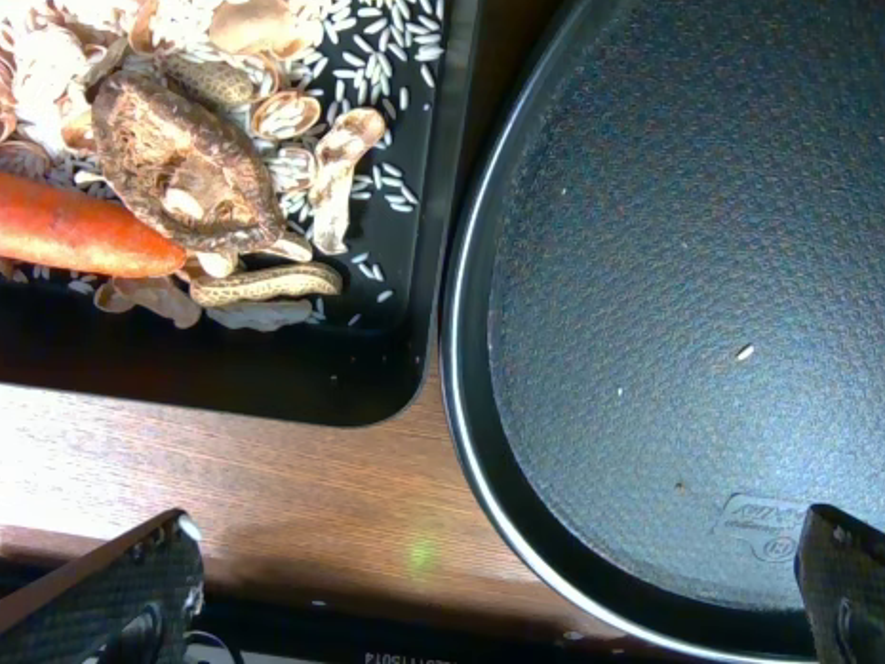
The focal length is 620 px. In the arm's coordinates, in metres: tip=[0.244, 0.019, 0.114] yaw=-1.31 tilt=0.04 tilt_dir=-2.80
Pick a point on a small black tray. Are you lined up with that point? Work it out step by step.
Small black tray: at (275, 390)
Where the gripper would land: (500, 255)
Gap right in the image ~ -0.071 m
Gap up in the image ~ -0.039 m
Image right, in the arm's axes = (cos(yaw), sin(yaw)) = (cos(-1.31), sin(-1.31)) = (0.258, -0.966)
Image up, in the arm's axes = (-sin(yaw), cos(yaw)) = (0.966, 0.258)
Move = gap right * image right + gap up * image up = -0.071 * (0.258, -0.966) + (-0.039) * (0.966, 0.258) = (-0.056, 0.059) m
Goal = tip + move = (0.244, 0.019) + (-0.056, 0.059) = (0.188, 0.078) m
Length of the move = sqrt((-0.056)**2 + 0.059**2) = 0.081 m
Lined up (within 0.02 m)? 0.081 >= 0.02, so no
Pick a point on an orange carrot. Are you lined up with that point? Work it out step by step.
Orange carrot: at (25, 219)
Where the gripper would land: (500, 255)
Gap right in the image ~ -0.139 m
Gap up in the image ~ 0.015 m
Image right, in the arm's axes = (cos(yaw), sin(yaw)) = (cos(-1.31), sin(-1.31)) = (0.258, -0.966)
Image up, in the arm's axes = (-sin(yaw), cos(yaw)) = (0.966, 0.258)
Move = gap right * image right + gap up * image up = -0.139 * (0.258, -0.966) + 0.015 * (0.966, 0.258) = (-0.021, 0.138) m
Goal = tip + move = (0.244, 0.019) + (-0.021, 0.138) = (0.223, 0.157) m
Length of the move = sqrt((-0.021)**2 + 0.138**2) = 0.140 m
Lined up (within 0.02 m)? 0.140 >= 0.02, so no
